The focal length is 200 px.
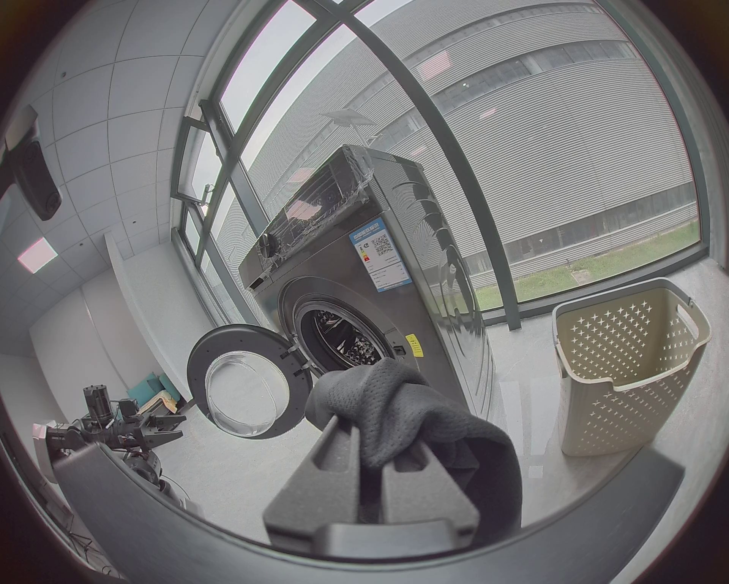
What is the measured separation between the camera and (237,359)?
551 millimetres

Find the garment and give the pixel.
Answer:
(410, 411)

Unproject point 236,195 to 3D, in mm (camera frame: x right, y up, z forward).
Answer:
(-1131, 847, 1447)

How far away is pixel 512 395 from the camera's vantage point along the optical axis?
55.5 cm

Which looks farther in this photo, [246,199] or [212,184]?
[212,184]

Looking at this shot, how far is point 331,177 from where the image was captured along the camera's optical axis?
28.1 cm

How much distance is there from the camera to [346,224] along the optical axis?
1.020ft

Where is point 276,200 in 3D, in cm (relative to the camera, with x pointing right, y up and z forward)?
(-72.0, 73.9, 143.5)

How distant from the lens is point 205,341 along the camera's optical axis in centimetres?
52.3

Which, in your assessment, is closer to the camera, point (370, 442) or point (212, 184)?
point (370, 442)

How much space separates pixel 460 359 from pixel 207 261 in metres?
3.767

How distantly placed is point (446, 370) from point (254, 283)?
0.583m

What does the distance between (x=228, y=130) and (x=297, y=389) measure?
89.32 inches

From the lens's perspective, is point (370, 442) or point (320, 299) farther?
point (320, 299)

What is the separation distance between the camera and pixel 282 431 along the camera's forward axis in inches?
23.94

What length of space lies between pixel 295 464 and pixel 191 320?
11.901 feet

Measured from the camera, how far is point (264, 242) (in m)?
0.436

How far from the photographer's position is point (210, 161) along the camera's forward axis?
61.98 inches
